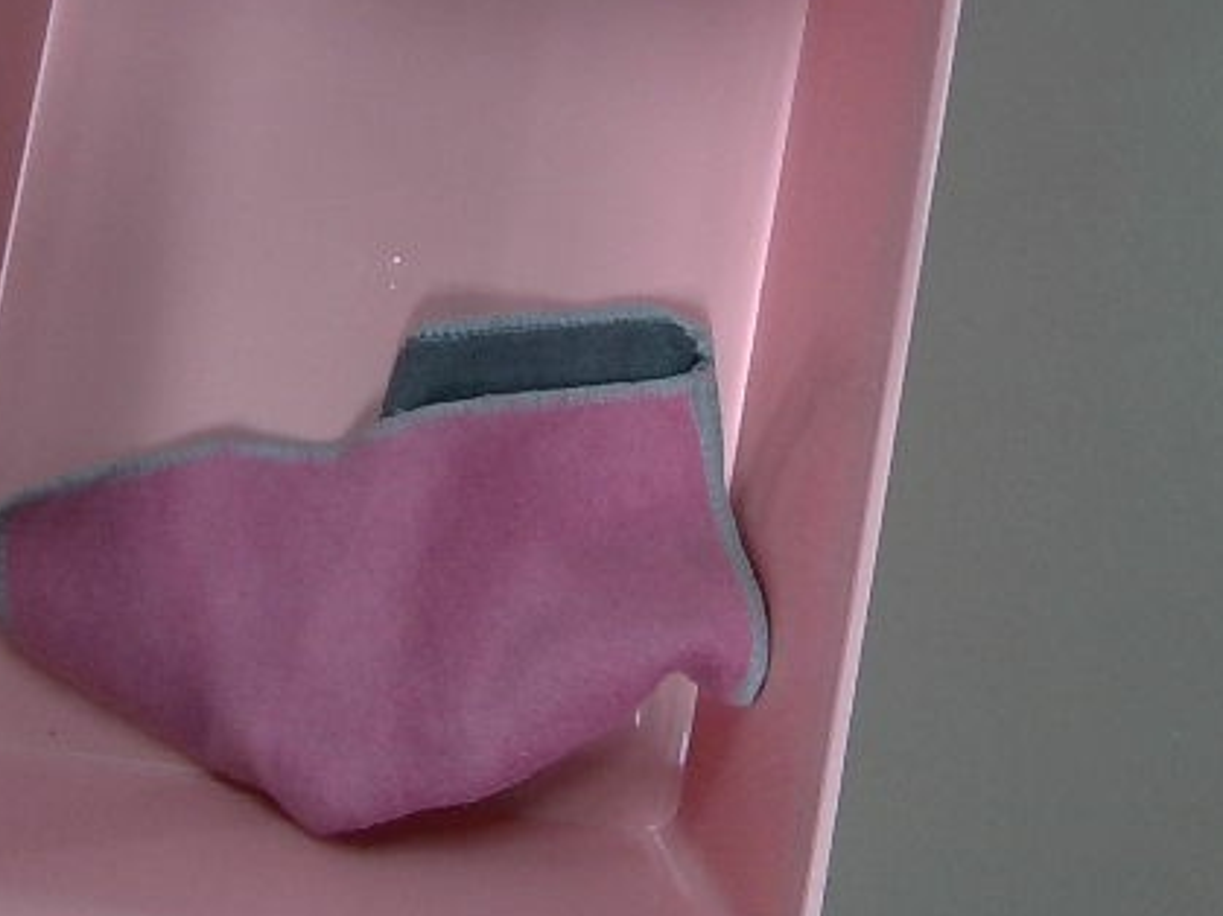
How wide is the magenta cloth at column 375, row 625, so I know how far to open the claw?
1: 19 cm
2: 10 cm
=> 2
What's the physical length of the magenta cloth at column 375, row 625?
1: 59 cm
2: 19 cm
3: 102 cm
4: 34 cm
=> 2
